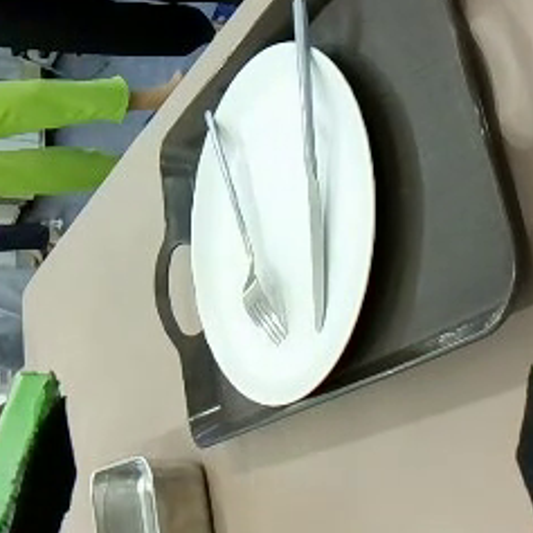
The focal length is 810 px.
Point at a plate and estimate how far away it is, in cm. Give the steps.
Pixel: (259, 129)
Edges: (283, 43), (283, 403)
Size in the image = 403 - 43 = 360 px
Physical size ≈ 25.8 cm
Distance = focal length · physical size / size in the image = 810 · 25.8 / 360 = 58.0 cm
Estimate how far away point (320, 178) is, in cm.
54.1
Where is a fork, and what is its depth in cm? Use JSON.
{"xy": [259, 304], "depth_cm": 60.0}
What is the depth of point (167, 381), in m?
0.779
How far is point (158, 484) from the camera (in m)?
0.651
